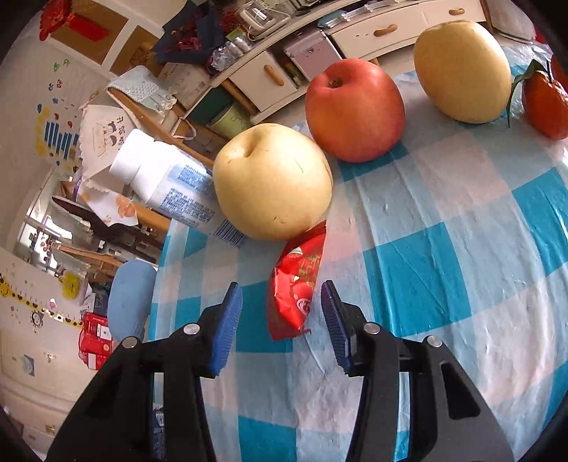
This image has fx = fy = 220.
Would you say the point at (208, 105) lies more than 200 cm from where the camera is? nope
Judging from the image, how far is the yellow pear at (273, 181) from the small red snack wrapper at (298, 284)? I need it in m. Estimated: 0.06 m.
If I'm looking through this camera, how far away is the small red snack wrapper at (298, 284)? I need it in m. Close to 0.12 m.
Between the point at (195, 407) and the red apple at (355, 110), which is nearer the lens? Should be the point at (195, 407).
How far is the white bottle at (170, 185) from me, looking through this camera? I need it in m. About 0.14 m from the camera.
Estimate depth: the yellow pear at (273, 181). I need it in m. Roughly 0.12 m.
